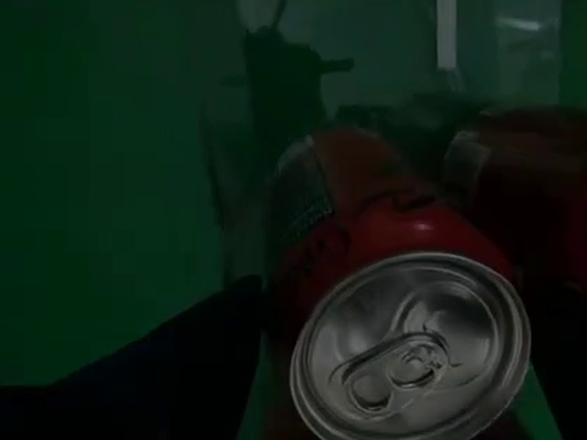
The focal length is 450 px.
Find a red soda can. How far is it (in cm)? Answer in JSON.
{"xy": [405, 330], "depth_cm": 10.0}
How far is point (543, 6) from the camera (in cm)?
21.9
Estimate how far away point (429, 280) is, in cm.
9.8
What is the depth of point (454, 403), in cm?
10.4
